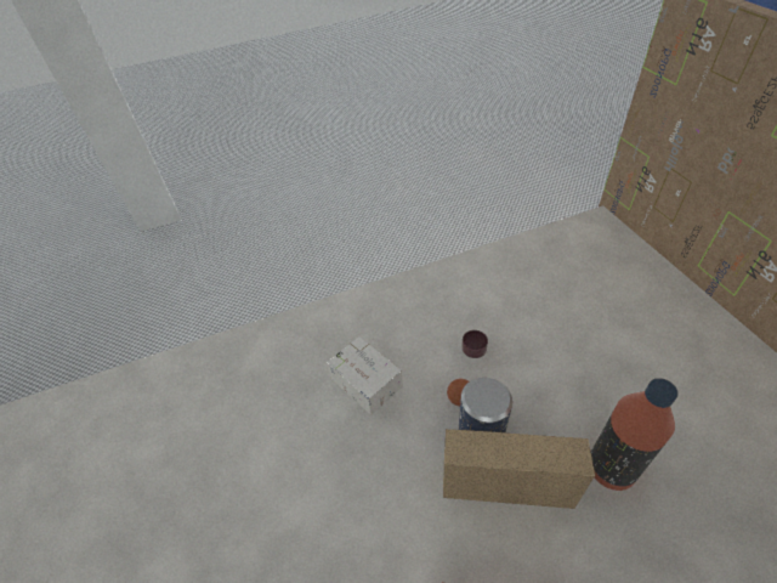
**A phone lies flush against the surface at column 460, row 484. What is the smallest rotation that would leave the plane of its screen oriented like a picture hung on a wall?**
0 deg

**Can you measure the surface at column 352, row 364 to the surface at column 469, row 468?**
256 mm

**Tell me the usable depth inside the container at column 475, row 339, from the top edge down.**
19 mm

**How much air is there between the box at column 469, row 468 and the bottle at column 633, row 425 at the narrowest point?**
29 mm

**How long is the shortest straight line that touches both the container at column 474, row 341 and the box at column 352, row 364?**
121 mm

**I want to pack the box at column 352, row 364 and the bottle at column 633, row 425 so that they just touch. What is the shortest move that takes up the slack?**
290 mm

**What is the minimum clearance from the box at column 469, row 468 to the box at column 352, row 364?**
133 mm

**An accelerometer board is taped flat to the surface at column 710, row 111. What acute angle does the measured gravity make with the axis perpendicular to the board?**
90 deg

